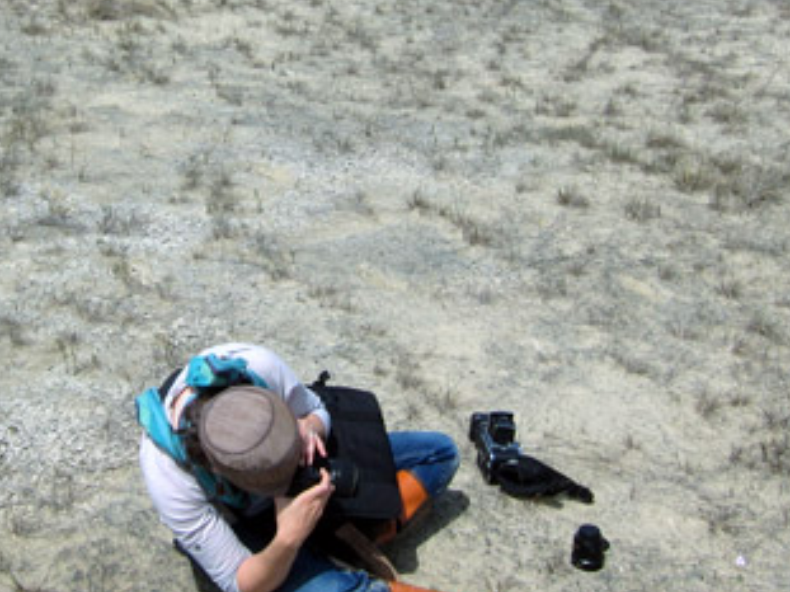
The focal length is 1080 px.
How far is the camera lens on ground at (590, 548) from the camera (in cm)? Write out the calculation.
Edges: (590, 523), (590, 572)
Actual size: about 16.3 cm
Size in the image = 572 - 523 = 49 px
Depth = focal length * actual size / size in the image = 1080 * 16.3 / 49 = 359.3 cm
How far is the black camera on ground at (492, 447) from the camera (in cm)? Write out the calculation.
Edges: (493, 410), (493, 484)
Actual size: about 28.0 cm
Size in the image = 484 - 410 = 74 px
Depth = focal length * actual size / size in the image = 1080 * 28.0 / 74 = 408.6 cm
